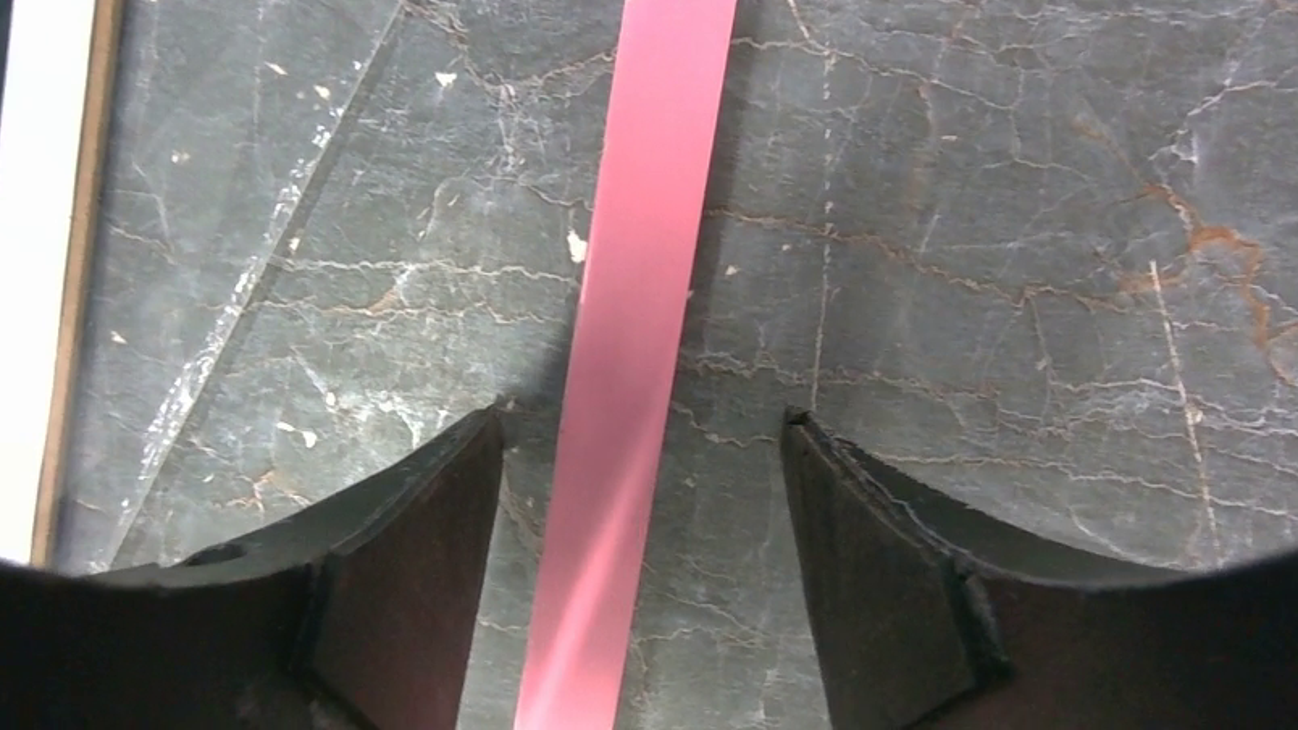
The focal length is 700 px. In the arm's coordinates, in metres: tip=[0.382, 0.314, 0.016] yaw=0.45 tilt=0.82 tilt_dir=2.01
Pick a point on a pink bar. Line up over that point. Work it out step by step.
Pink bar: pixel (607, 516)
Where the gripper would land: (641, 421)
Error right in the picture ≈ -0.008 m
Error up in the picture ≈ -0.022 m
Picture right, in the arm's axes = (cos(yaw), sin(yaw)) = (cos(0.45), sin(0.45)) = (0.900, 0.435)
Picture up, in the arm's axes = (-sin(yaw), cos(yaw)) = (-0.435, 0.900)
Move = error right · picture right + error up · picture up = -0.008 · (0.900, 0.435) + (-0.022) · (-0.435, 0.900) = (0.002, -0.023) m
New position = tip + move = (0.382, 0.314) + (0.002, -0.023) = (0.384, 0.291) m
Length of the move = √(0.002² + (-0.023)²) = 0.023 m
Lined up before the move (within 0.02 m)? 0.023 ≥ 0.02, so no
